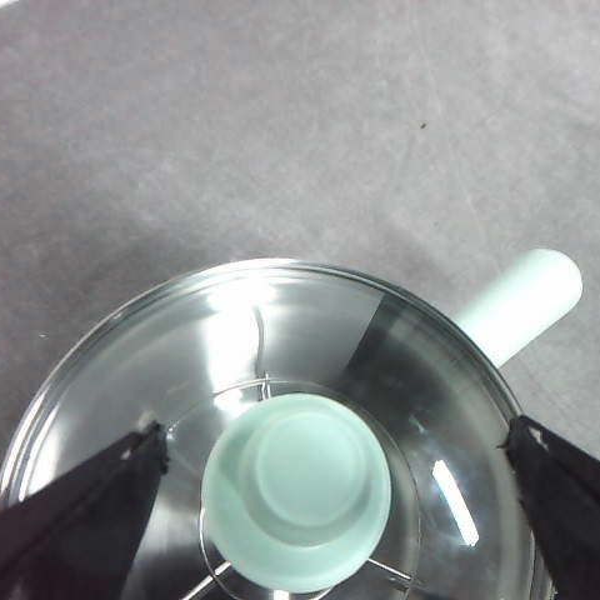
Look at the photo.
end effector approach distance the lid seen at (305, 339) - 8.8 centimetres
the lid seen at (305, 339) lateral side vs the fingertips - Left
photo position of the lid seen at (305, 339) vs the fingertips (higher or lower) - Higher
